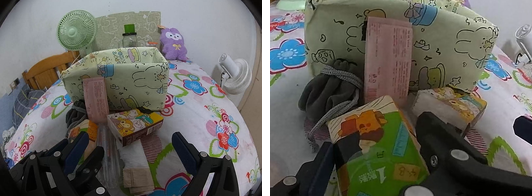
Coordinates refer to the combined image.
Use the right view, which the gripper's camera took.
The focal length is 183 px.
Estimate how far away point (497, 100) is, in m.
0.224
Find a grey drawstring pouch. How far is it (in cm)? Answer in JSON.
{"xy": [331, 87], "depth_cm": 14.7}
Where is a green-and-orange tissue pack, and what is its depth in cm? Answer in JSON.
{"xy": [379, 155], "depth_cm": 10.2}
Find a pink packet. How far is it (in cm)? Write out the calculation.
Location: (389, 57)
Endpoints: (364, 60), (411, 63)
Apparent size = sqrt((411 - 364)**2 + (63 - 60)**2) = 47 px
Actual size ~ 4.1 cm
Depth = focal length * actual size / apparent size = 183 * 4.1 / 47 = 16.0 cm
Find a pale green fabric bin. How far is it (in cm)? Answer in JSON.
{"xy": [450, 46], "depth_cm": 16.4}
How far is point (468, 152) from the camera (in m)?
0.065
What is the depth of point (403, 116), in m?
0.120
